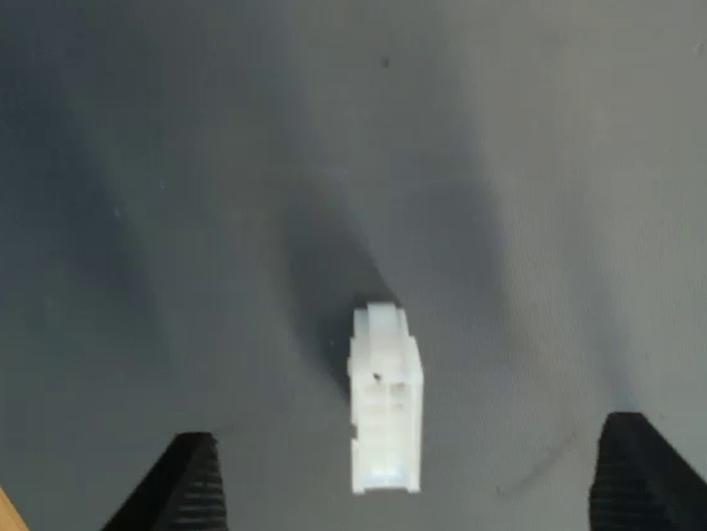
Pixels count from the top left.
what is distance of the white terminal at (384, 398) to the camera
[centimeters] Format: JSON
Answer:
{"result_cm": 12.8}
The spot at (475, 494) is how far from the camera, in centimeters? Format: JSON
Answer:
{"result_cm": 16.4}
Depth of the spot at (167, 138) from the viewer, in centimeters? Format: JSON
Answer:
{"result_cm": 13.0}
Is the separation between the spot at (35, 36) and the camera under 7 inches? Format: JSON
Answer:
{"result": true}
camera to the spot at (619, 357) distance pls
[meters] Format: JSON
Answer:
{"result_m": 0.150}
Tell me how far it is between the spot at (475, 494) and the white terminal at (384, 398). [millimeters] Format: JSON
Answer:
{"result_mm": 49}
